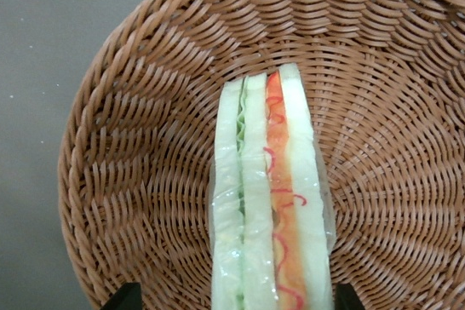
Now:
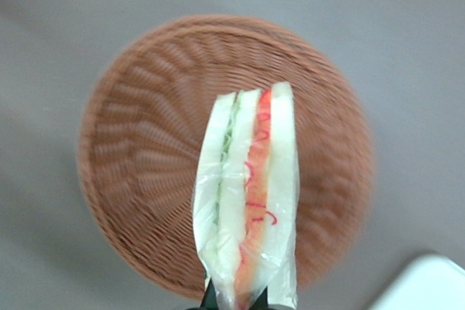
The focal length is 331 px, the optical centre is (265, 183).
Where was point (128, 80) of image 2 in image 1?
[152, 50]
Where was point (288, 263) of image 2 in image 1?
moved
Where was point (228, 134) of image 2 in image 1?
moved
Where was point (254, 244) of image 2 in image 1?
moved
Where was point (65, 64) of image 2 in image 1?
[43, 23]
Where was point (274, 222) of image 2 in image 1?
moved
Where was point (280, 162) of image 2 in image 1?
moved
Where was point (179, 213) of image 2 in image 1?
hidden
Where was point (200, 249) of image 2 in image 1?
moved
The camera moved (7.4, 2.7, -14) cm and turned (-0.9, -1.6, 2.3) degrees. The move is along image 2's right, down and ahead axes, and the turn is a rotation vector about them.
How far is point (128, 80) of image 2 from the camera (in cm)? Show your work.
Same point in image 1: (152, 50)
Lens distortion: small
With the camera's turn undone = (152, 50) rotated by (0.9, 1.6, -2.3) degrees = (156, 50)
Parallax in y = 50 - 80 = -30 px
Pixels from centre = 50 - 183 = -133 px
Depth = (focal length * move down - pixels from centre * move ahead) / parallax = (331 * 2.7 - (-133) * (-14)) / (-30) = (893.7 - 1862) / (-30) = -968.3 / (-30) = 32.3 cm
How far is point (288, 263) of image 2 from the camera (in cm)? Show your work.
Same point in image 1: it moved, so can't triangulate
Depth by eye ≈ 14.4 cm
